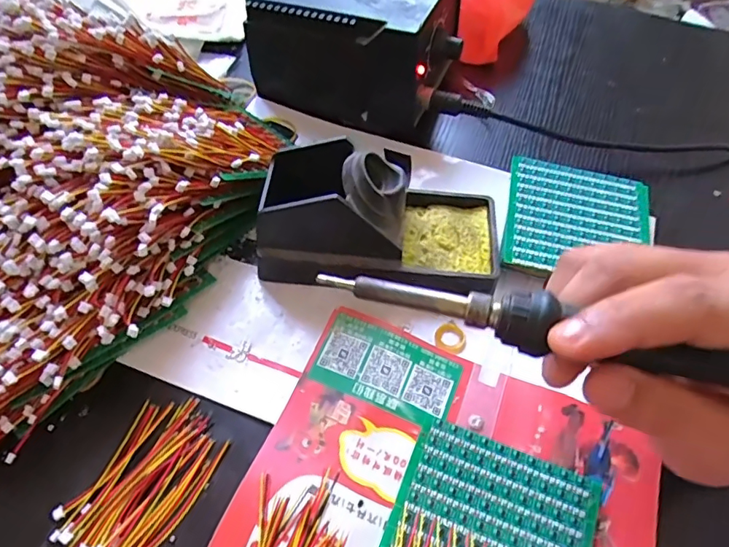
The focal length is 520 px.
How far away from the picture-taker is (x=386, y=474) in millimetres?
268

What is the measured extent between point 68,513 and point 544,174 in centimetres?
35.6

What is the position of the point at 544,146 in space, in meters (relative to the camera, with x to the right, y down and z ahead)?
(0.148, -0.104, 0.427)

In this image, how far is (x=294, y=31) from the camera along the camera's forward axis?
37.9cm

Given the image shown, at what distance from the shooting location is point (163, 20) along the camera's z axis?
47.0 cm

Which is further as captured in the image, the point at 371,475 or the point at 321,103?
the point at 321,103

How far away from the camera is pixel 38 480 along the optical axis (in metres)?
0.263

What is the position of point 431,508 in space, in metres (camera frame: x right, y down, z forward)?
(0.033, 0.117, 0.257)

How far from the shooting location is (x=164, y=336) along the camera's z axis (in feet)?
1.019

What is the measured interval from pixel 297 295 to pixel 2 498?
0.605ft

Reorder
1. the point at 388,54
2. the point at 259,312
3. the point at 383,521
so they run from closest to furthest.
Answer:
the point at 383,521
the point at 259,312
the point at 388,54

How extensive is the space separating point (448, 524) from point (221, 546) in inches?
4.32

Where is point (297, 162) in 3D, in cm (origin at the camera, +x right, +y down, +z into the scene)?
(-4.2, -7.0, 32.8)

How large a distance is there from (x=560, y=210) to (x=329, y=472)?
23.1 centimetres

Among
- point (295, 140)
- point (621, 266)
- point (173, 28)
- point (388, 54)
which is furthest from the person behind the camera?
point (173, 28)

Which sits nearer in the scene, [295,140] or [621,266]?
[621,266]

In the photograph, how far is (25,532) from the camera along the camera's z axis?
0.818 feet

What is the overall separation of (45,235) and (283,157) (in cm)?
14.0

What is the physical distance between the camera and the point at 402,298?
195 mm

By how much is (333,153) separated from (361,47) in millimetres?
101

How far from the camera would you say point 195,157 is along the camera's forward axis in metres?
0.295

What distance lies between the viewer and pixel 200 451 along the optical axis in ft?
0.897

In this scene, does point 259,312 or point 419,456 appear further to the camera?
point 259,312
